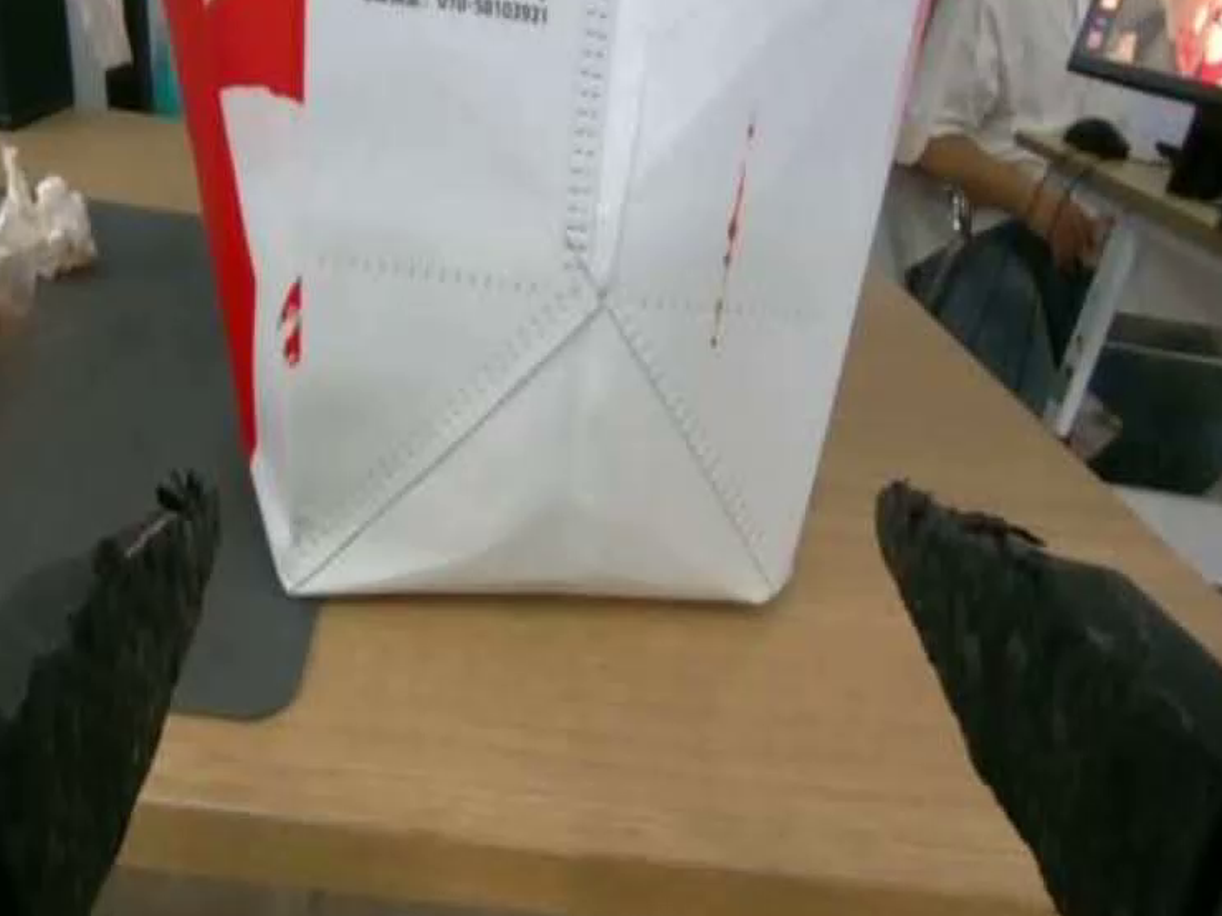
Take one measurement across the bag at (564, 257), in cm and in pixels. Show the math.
True size ≈ 23.2 cm
Edge pixels: (215, 257), (867, 257)
Apparent size = 867 − 215 = 652 px
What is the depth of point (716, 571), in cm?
31.1
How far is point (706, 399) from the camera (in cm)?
28.6
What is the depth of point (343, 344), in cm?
27.0
